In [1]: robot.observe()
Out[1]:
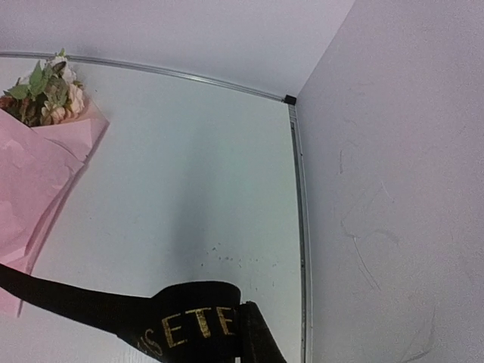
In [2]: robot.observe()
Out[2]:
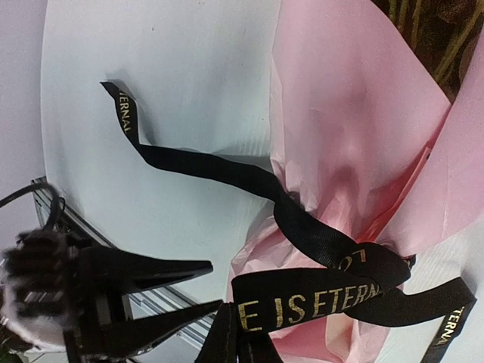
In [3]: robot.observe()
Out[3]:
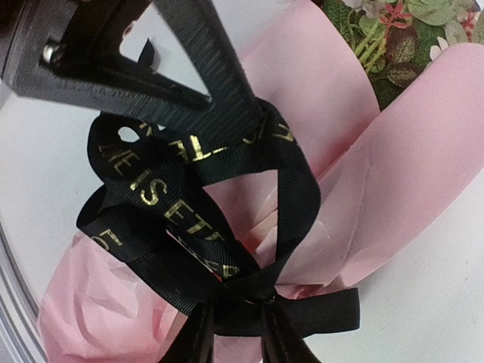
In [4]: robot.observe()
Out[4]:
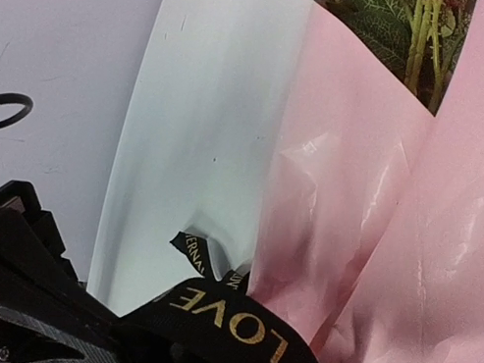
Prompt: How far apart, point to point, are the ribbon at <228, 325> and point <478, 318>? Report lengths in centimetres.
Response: 7.0

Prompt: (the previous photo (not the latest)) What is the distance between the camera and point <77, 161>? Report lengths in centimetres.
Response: 22.6

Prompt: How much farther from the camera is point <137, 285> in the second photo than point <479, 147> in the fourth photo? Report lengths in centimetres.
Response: 9.2

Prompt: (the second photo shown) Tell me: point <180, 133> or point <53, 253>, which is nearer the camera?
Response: point <53, 253>

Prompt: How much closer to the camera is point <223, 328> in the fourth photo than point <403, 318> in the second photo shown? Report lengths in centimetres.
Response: 5.3

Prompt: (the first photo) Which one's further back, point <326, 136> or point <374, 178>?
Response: point <326, 136>

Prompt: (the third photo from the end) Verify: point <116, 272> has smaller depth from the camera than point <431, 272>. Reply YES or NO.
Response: YES

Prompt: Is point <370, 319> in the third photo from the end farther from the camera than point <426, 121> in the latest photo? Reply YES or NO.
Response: YES

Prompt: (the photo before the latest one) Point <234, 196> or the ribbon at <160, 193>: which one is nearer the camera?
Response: ribbon at <160, 193>

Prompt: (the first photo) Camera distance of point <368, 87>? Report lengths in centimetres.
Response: 38.6

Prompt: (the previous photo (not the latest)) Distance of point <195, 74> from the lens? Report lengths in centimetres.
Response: 21.8

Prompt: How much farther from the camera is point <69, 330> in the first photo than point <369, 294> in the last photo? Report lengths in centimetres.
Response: 18.1

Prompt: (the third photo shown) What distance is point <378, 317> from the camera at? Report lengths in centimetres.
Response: 14.8

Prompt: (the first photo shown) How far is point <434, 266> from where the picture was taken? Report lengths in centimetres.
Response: 21.7

